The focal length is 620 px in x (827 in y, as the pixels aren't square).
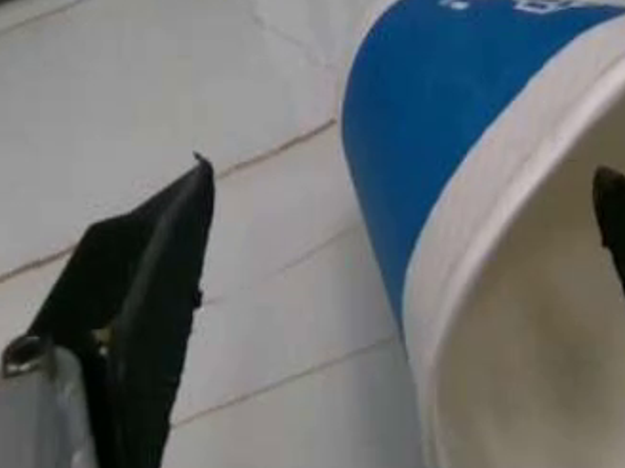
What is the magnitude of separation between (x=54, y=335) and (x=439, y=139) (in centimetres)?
7.6

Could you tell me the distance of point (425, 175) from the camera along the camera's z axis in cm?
12.4

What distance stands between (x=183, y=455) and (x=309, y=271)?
0.062m

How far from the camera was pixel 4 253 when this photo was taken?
29.3cm

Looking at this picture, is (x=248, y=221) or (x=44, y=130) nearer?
(x=248, y=221)

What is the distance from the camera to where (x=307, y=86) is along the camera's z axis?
0.976 feet

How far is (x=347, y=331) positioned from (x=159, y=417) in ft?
0.325

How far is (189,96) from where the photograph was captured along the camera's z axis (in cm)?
33.3

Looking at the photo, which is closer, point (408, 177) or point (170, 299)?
point (170, 299)

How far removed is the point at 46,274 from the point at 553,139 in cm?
23.4

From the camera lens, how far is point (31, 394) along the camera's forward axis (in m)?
0.080

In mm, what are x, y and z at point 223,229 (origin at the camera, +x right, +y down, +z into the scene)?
(-35, -2, 249)

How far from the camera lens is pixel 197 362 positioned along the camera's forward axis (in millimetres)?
208

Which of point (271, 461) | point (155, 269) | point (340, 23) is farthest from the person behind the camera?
point (340, 23)

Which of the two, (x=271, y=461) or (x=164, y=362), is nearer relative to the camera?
(x=164, y=362)

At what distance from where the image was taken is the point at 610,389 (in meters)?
0.140

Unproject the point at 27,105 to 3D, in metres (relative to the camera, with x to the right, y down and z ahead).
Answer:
(-0.183, -0.063, 0.401)

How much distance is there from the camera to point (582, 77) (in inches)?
3.95

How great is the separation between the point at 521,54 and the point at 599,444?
0.069 meters

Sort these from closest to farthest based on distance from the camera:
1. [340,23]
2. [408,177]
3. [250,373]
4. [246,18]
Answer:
[408,177] → [250,373] → [340,23] → [246,18]

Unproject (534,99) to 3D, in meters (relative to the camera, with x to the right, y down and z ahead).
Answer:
(0.039, -0.018, 0.106)

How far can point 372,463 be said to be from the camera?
16.4 centimetres

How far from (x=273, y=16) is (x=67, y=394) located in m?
0.301
